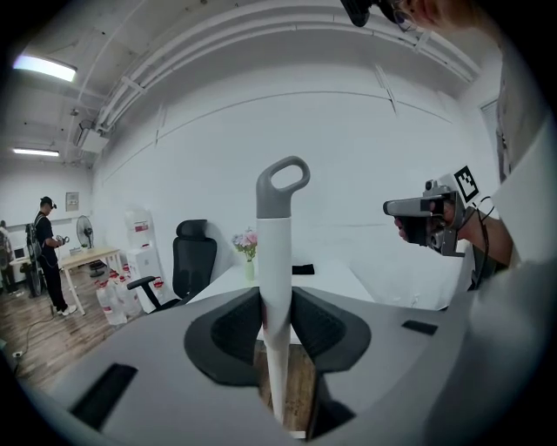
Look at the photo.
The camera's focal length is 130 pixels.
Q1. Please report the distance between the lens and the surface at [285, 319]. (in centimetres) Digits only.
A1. 9.5

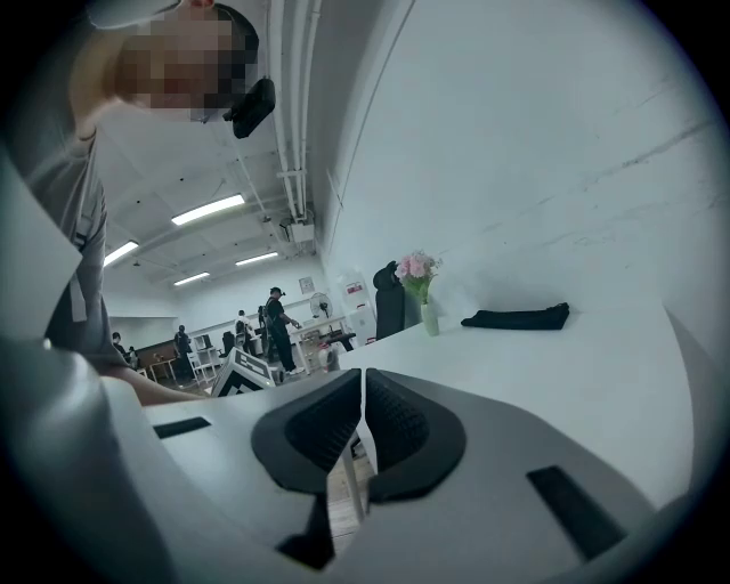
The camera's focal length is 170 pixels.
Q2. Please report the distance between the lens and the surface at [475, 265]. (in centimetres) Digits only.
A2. 62.3

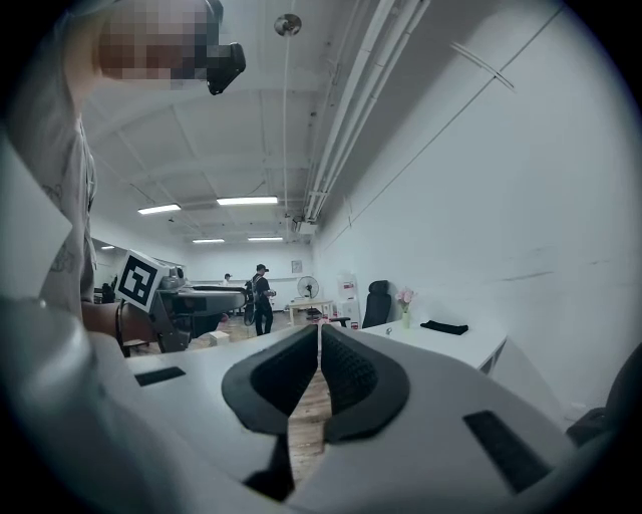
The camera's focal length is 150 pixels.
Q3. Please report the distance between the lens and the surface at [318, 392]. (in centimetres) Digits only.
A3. 131.4

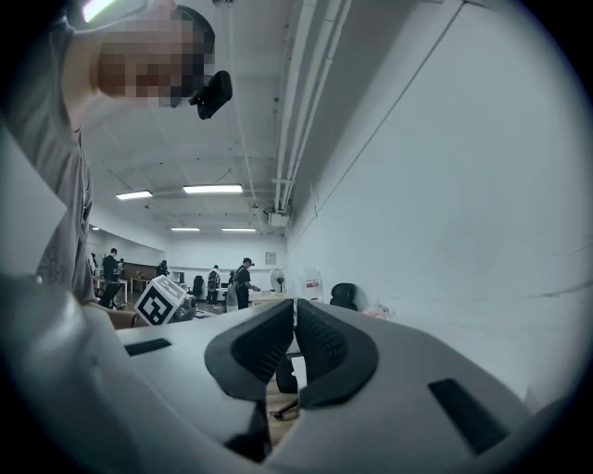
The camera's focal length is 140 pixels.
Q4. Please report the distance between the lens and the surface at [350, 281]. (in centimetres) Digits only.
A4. 122.6

